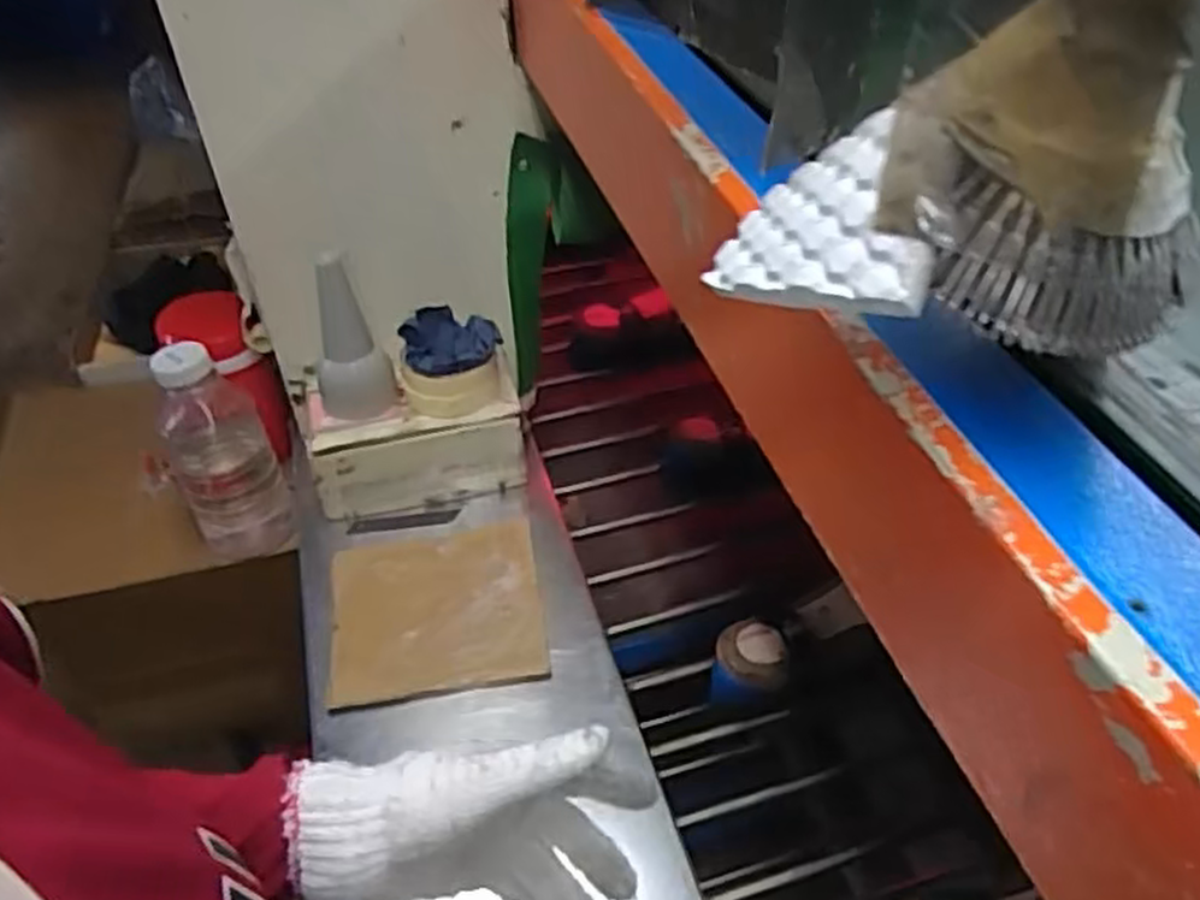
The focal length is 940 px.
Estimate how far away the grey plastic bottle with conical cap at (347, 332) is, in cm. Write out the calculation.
Opposite edges: (328, 252), (364, 421)
True size ≈ 15.3 cm
Size in the image = sqrt((364 - 328)^2 + (421 - 252)^2) = 173 px
Depth = focal length * true size / size in the image = 940 * 15.3 / 173 = 83.1 cm
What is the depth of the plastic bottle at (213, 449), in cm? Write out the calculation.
Opposite edges: (167, 344), (268, 555)
True size ≈ 22.9 cm
Size in the image = sqrt((268 - 167)^2 + (555 - 344)^2) = 234 px
Depth = focal length * true size / size in the image = 940 * 22.9 / 234 = 92.0 cm
